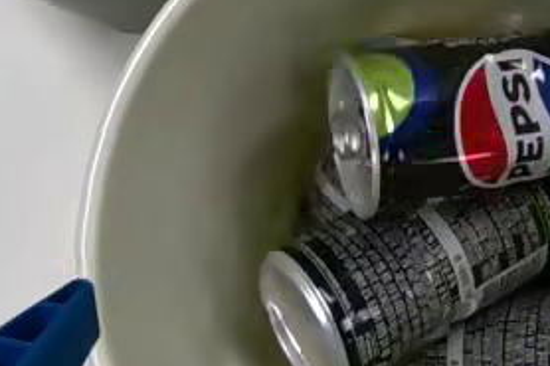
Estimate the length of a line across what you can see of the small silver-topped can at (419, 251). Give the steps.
True size ≈ 9.8 cm
Edges: (279, 341), (524, 185)
Size in pixels = √((524 − 279)² + (341 − 185)²) = 290 px
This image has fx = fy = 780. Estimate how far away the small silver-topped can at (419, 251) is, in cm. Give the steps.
Depth = focal length × true size ÷ size in pixels = 780 × 9.8 ÷ 290 = 26.4 cm
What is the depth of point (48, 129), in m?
0.48
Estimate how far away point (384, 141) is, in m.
0.23
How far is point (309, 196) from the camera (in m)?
0.31
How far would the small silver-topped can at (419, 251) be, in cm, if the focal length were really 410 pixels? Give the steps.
Depth = focal length × true size ÷ size in pixels = 410 × 9.8 ÷ 290 = 13.9 cm
